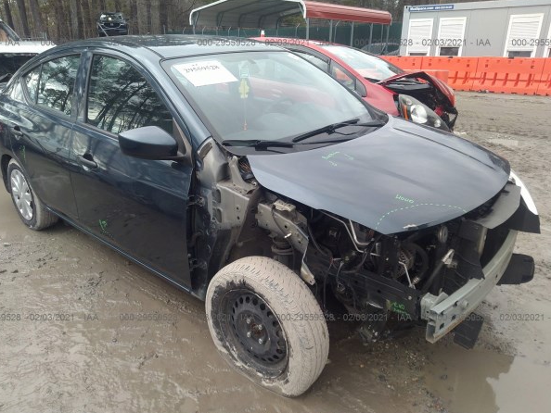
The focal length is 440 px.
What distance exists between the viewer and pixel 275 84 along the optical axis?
303 centimetres

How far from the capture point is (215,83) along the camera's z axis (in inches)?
105

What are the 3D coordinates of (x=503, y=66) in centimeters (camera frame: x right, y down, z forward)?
(645, -398, 1253)

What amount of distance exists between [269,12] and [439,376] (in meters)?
15.7

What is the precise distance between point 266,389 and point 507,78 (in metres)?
12.9

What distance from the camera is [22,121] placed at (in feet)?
11.9

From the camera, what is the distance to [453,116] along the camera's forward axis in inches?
363

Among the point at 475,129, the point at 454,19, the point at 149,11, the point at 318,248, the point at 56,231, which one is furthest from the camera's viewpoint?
the point at 149,11

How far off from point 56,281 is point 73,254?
42 cm

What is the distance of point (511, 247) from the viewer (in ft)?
8.11

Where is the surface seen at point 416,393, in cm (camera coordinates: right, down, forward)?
(75, 100, 236)

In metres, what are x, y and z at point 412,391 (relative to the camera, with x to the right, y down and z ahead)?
(0.73, 0.99, 2.38)

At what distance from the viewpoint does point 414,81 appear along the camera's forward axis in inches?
245

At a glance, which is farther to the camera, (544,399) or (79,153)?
(79,153)

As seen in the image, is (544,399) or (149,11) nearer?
(544,399)

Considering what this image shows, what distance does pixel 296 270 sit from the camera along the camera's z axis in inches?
94.7

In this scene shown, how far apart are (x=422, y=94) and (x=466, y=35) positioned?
51.7ft

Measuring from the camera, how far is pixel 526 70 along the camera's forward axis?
12.1 m

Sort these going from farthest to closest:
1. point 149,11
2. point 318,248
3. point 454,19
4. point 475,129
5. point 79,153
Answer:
point 149,11
point 454,19
point 475,129
point 79,153
point 318,248

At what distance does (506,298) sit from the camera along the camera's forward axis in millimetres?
3141

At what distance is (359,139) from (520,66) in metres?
11.9

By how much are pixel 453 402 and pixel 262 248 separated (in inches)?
50.4

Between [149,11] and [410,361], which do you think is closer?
[410,361]
